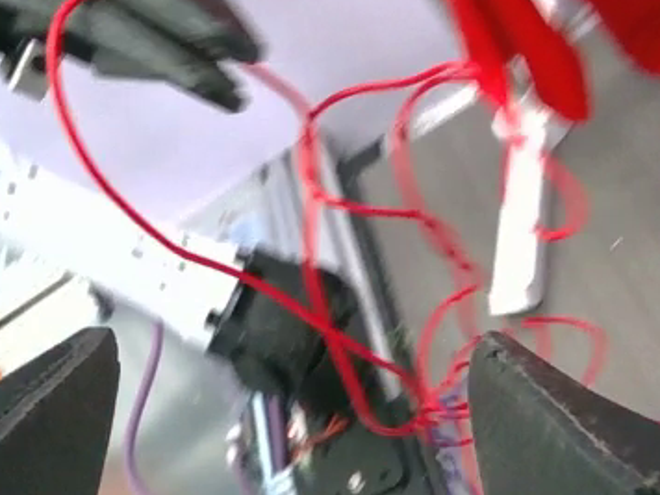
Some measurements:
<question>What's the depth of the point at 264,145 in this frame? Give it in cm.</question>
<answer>It's about 84.8 centimetres away.</answer>
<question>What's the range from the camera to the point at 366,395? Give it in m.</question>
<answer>I'd estimate 0.600 metres.</answer>
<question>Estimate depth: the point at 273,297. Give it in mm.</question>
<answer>Approximately 510 millimetres.</answer>
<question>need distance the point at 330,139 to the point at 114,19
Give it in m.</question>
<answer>My estimate is 0.700 metres.</answer>
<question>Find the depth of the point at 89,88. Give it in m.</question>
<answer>Somewhere near 0.766 metres.</answer>
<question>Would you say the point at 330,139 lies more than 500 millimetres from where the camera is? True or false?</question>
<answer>true</answer>
